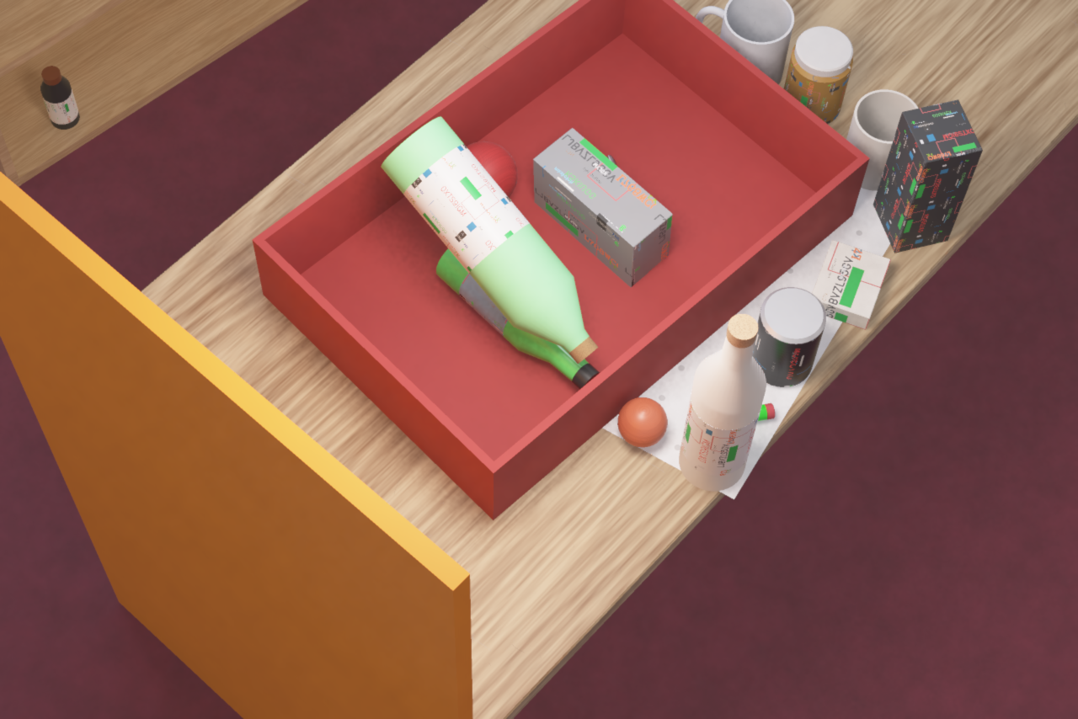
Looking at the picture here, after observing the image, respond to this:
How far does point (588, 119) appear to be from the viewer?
2382 mm

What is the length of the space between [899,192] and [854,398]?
30.56 inches

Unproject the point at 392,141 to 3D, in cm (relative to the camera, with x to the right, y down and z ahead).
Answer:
(-17.0, -25.4, 221.4)

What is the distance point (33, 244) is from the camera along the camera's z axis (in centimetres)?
172.3

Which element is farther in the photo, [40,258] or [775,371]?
[775,371]

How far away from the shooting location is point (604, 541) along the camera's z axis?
2.10 m

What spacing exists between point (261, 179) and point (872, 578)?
46.60 inches

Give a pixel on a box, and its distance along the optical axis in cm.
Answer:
[850,283], 224.2 cm

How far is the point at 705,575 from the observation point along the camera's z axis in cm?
280.9

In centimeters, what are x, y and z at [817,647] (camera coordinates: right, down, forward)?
(40.4, 41.8, 275.8)

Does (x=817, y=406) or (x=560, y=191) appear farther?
(x=817, y=406)

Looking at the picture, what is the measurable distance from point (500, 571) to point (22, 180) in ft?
4.63

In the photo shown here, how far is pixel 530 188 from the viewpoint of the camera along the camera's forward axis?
232.8 centimetres

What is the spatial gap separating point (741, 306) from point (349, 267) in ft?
1.54

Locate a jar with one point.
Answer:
(820, 71)

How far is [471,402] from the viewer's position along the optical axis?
2.18 metres

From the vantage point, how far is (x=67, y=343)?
188.9cm

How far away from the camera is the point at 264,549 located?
6.209 ft

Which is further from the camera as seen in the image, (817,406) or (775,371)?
(817,406)
